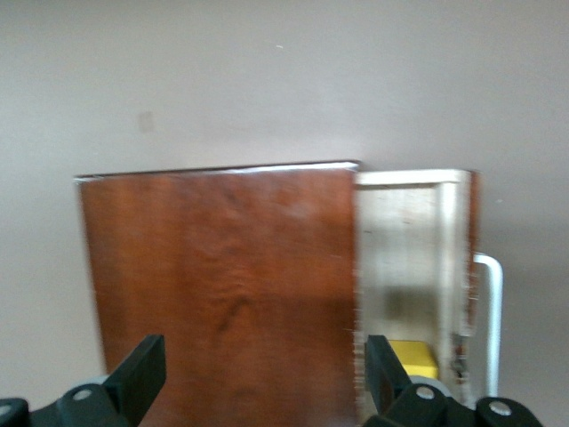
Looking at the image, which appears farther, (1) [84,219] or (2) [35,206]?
(2) [35,206]

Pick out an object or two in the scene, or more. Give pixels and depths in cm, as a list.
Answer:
- box [223, 285]: 30.5 cm

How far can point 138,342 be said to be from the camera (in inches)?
13.16

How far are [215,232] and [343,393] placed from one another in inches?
7.04

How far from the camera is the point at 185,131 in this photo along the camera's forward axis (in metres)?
0.511

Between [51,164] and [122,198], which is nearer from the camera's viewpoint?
[122,198]

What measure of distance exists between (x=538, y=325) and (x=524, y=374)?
7.3cm

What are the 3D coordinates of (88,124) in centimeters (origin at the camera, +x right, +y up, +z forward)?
(-31.6, 14.8, 54.4)

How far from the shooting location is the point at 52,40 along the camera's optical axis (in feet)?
1.750

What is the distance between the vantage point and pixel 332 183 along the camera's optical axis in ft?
0.891

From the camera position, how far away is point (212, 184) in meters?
0.292

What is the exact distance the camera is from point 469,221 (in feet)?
0.944

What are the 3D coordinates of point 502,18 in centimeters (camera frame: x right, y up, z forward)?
(25.5, 23.6, 40.5)

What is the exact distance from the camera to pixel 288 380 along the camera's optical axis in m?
0.307

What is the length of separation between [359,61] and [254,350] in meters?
0.370

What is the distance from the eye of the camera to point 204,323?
315 mm

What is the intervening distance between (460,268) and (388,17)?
32.6cm

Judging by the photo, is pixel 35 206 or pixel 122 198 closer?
pixel 122 198
